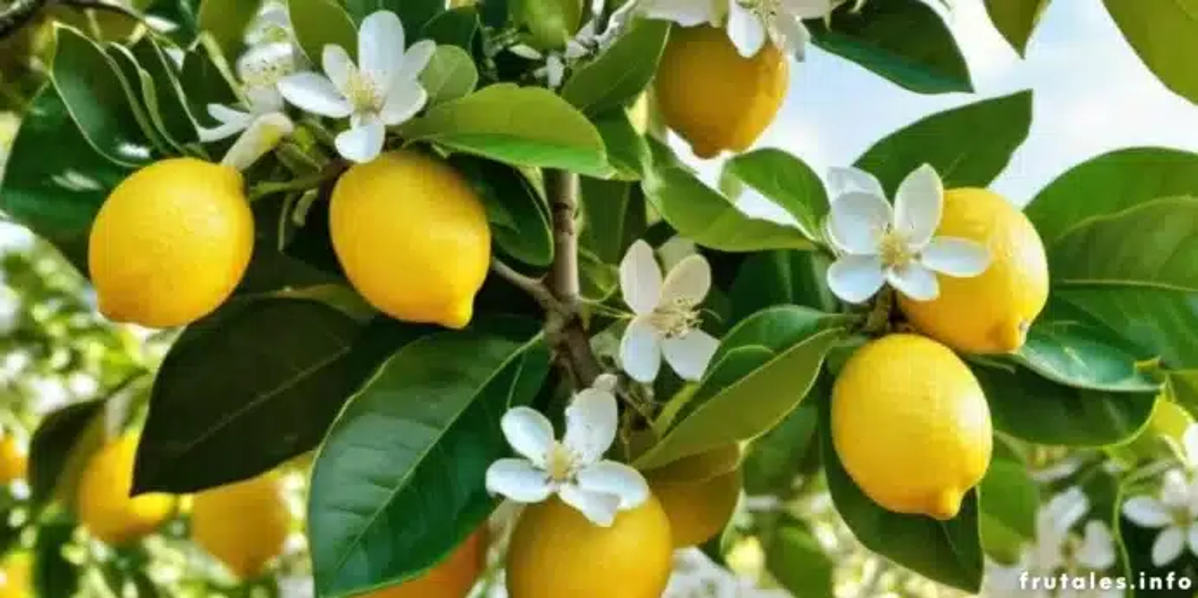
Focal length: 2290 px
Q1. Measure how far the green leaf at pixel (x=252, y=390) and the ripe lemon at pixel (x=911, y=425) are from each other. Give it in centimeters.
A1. approximately 29.6 cm

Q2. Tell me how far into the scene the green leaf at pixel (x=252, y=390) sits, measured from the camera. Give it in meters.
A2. approximately 0.976 m

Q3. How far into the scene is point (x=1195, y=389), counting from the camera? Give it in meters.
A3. approximately 0.972 m

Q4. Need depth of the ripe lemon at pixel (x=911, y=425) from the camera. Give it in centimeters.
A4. approximately 83.8 cm

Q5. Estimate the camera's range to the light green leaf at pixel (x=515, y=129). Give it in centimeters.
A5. approximately 85.7 cm

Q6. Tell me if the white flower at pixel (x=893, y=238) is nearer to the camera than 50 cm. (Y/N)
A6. N

